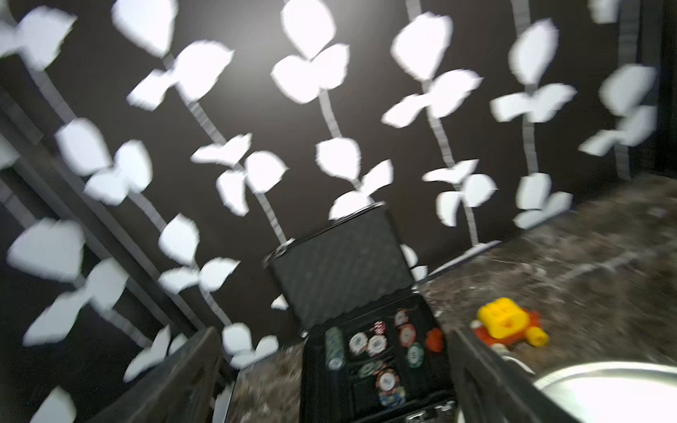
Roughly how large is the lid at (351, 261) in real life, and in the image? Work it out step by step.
Actual span ≈ 28.9 cm
Edges: (282, 291), (398, 242)
Apparent span = √((398 − 282)² + (291 − 242)²) = 126 px
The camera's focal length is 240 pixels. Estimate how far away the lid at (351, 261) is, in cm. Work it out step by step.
Distance from the camera = focal length × actual span / apparent span = 240 × 28.9 / 126 = 55.0 cm
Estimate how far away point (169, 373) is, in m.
0.071
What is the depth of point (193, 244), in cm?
53.1
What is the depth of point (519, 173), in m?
0.564
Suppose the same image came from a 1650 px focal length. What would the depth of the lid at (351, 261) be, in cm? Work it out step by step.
Distance from the camera = focal length × actual span / apparent span = 1650 × 28.9 / 126 = 378.5 cm
